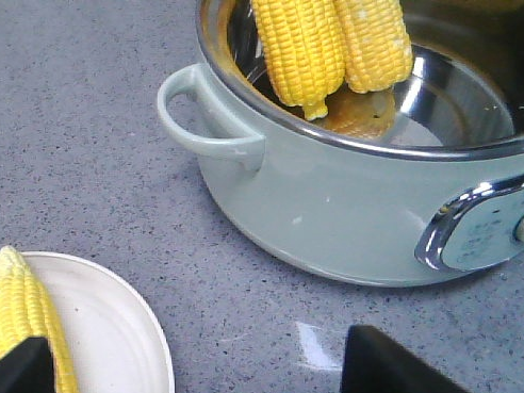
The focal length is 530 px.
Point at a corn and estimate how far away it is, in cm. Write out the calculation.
Pixel: (300, 32)
Edges: (267, 63), (341, 46)
Size in pixels = sqrt((341 - 267)**2 + (63 - 46)**2) = 76 px
Actual size ~ 4.9 cm
Distance = focal length * actual size / size in pixels = 530 * 4.9 / 76 = 34.2 cm
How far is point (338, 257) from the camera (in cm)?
30.6
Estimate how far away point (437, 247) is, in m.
0.28
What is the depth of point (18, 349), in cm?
10.6
